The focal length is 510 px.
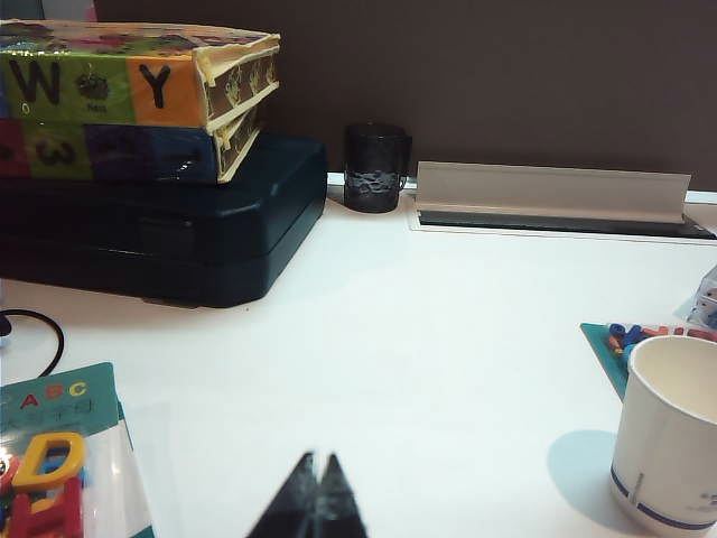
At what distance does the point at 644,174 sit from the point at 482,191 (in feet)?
0.713

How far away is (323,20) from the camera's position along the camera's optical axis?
629 mm

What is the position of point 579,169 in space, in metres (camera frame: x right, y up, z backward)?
(0.285, 0.135, -0.688)

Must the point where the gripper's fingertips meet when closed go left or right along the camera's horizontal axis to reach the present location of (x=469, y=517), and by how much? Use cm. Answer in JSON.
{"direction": "right", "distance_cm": 6.3}

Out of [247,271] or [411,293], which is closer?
[247,271]

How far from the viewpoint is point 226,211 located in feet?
1.327

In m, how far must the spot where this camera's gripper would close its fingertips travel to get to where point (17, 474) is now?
0.213

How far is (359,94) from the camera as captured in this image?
2.198 feet

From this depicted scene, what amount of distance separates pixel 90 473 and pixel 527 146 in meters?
0.636

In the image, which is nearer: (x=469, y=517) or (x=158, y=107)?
(x=469, y=517)

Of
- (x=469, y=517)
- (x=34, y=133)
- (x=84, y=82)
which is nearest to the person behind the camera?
(x=469, y=517)

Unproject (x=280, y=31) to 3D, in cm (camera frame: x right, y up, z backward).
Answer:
(-10.9, 29.7, -63.6)

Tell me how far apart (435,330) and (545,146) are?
400 mm

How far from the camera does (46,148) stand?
42.3 cm

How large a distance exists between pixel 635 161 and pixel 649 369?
1.728 ft

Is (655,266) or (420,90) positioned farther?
(420,90)

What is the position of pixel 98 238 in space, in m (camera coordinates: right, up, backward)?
(-0.224, 0.027, -0.425)

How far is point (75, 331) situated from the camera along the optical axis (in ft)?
1.314

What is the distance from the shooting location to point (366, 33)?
0.634 meters

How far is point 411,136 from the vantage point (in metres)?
0.697

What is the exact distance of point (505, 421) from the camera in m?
0.335

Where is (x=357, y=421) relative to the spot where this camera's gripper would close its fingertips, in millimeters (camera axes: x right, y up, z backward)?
(3, -60, -233)

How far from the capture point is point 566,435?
327 millimetres

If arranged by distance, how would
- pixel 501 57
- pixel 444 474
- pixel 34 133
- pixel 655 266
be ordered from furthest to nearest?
pixel 501 57 → pixel 655 266 → pixel 34 133 → pixel 444 474

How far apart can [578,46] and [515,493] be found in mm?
567

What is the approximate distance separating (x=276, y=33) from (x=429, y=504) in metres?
0.576

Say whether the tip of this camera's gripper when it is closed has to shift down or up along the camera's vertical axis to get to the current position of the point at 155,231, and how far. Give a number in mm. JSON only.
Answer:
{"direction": "up", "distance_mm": 69}
